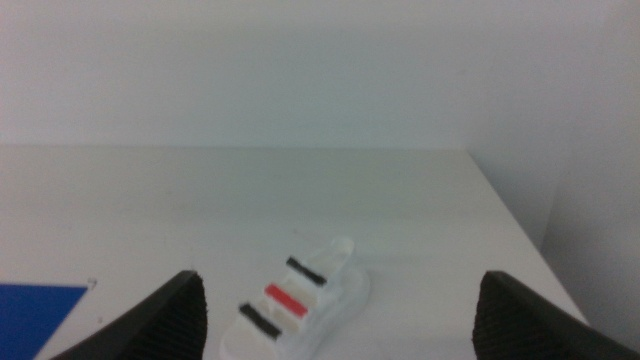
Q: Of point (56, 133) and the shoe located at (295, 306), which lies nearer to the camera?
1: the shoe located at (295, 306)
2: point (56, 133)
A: 1
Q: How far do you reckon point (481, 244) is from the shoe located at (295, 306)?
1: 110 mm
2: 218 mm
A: 2
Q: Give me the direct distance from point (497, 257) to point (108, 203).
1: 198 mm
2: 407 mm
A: 2
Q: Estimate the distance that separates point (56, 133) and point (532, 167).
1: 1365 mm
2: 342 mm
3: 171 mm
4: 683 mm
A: 4
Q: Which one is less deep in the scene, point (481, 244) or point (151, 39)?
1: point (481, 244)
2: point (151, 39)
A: 1
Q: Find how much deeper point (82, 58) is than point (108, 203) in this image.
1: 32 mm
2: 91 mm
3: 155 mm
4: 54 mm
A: 2
